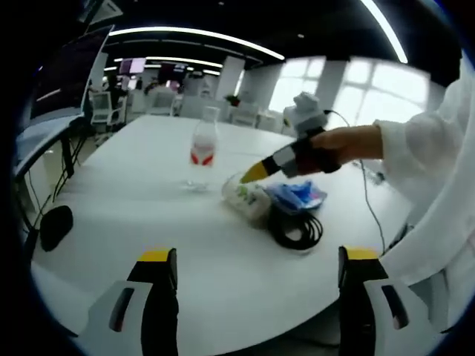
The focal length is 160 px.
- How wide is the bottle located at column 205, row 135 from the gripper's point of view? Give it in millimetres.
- 47 mm or so.
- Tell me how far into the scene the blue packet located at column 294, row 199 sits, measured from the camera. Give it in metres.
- Close to 0.305 m.
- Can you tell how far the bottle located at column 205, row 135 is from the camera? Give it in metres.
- Around 0.276 m.
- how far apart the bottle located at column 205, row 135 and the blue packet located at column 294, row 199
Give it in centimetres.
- About 21.3 cm apart.
